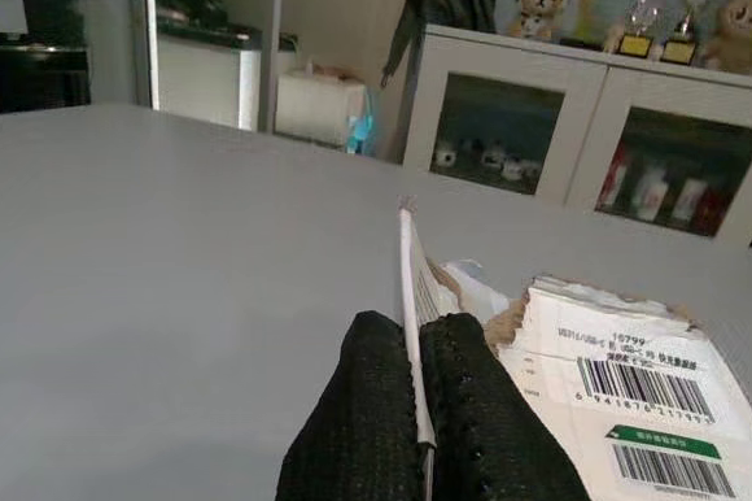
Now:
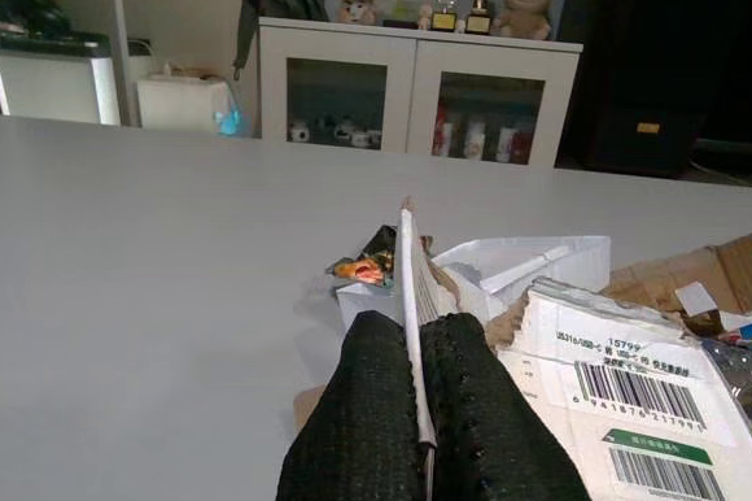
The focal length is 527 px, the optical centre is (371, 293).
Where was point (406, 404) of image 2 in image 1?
on the gripper
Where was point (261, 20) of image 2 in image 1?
[428, 27]
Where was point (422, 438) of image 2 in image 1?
on the gripper
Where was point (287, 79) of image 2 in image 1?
[444, 97]
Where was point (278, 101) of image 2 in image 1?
[429, 119]
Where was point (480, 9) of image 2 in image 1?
[684, 34]
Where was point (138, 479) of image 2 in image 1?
out of view
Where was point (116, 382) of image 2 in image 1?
out of view
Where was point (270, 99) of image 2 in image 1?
[421, 115]
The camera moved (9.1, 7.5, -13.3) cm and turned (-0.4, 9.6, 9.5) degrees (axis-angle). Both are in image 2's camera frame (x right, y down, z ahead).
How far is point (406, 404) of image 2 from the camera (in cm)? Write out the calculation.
In image 1: it moves with the camera, so can't triangulate
Depth by eye ≈ 7.1 cm
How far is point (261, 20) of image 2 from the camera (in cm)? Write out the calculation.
In image 1: (428, 27)
Lens distortion: small
With the camera's turn undone = (428, 27) rotated by (0.4, -9.6, -9.5) degrees = (295, 23)
Disparity in x = 295 - 261 = 34 px
Pixels from centre = 295 - 371 = -76 px
Depth = (focal length × move right - pixels from centre × move ahead) / disparity = (527 × 9.1 - (-76) × (-13.3)) / 34 = (4795.7 - 1010.8) / 34 = 3784.9 / 34 = 111.3 cm
